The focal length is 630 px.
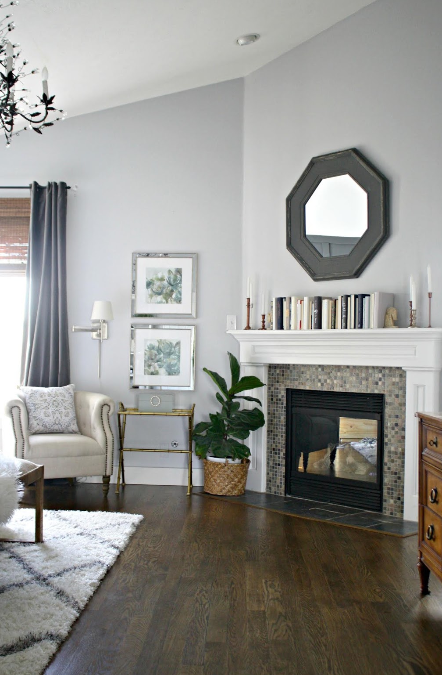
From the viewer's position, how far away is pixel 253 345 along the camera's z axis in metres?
4.92

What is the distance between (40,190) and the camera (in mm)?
5369

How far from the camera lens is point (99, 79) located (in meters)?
4.81

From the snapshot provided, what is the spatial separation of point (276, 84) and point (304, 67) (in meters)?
0.28

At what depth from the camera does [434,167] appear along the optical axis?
13.4 feet

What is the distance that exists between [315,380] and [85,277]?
85.6 inches

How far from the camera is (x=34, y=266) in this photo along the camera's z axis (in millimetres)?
5323

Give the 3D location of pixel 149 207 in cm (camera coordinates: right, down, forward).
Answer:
(-61, -111, 536)

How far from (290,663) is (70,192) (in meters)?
4.32

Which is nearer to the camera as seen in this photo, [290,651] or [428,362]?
[290,651]

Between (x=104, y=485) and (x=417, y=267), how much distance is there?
2.77 m

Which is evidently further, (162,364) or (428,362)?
(162,364)

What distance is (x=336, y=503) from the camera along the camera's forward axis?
4564 mm

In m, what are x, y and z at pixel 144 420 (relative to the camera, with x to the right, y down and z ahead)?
(-0.65, 0.70, 5.30)

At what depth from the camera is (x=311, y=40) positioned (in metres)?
4.75

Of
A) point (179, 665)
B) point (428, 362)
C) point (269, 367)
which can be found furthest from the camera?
point (269, 367)

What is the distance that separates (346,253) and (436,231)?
656 millimetres

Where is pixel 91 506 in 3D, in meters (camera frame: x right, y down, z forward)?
(-0.92, 1.20, 4.44)

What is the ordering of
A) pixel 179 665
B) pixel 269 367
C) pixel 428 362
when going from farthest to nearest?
1. pixel 269 367
2. pixel 428 362
3. pixel 179 665

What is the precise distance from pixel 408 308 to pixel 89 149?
10.0ft

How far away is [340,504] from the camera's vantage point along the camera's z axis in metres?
4.54

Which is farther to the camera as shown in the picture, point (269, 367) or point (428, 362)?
point (269, 367)

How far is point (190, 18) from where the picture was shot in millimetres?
4100
